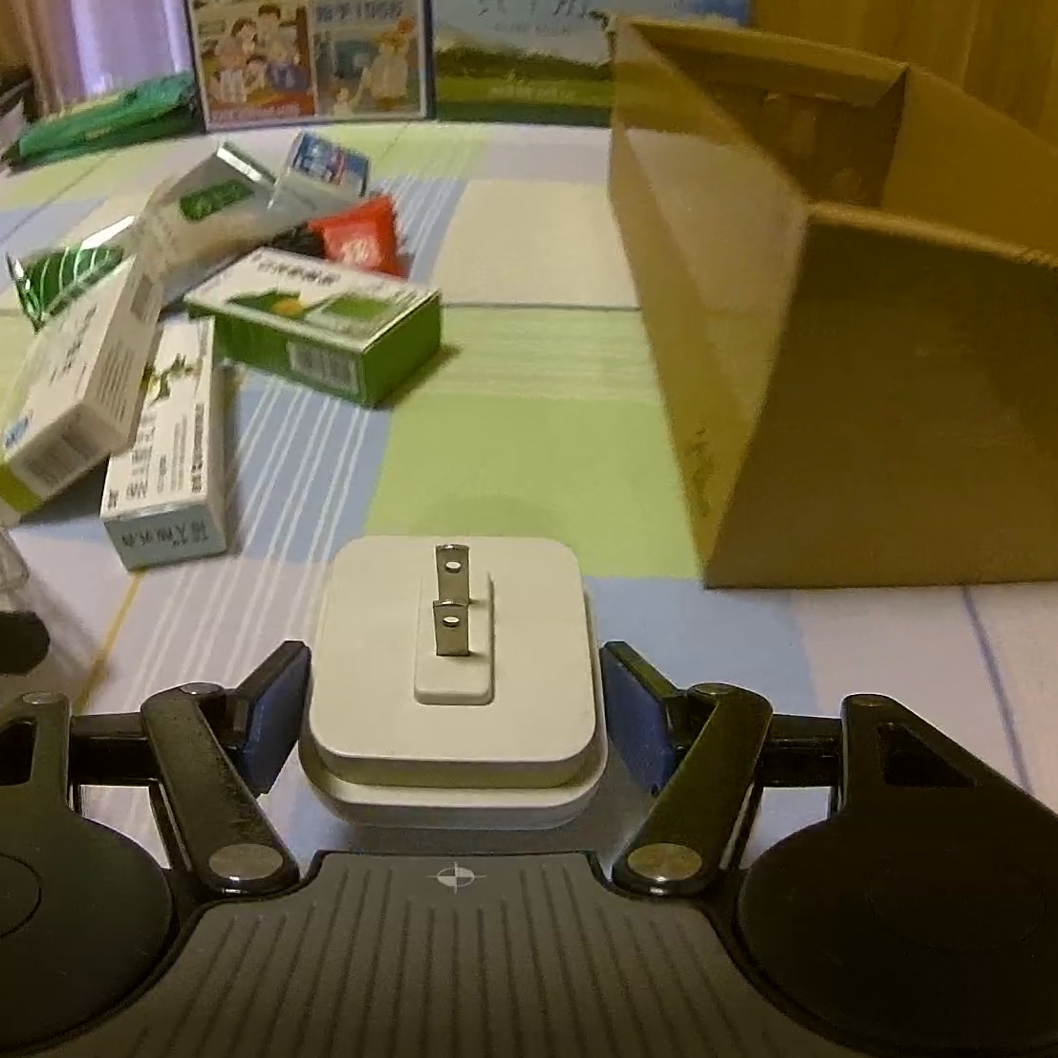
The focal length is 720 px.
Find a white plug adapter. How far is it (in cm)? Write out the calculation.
Pixel: (453, 709)
Endpoints: (312, 680), (598, 683)
Span in pixels = sqrt((598 - 312)^2 + (683 - 680)^2) = 286 px
Real span: about 5.1 cm
Distance = focal length * real span / span in pixels = 720 * 5.1 / 286 = 12.8 cm
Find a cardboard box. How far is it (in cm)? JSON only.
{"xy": [161, 510], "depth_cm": 22.1}
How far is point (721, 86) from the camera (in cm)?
38.6
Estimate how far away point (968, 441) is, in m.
0.169
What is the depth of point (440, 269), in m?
0.383
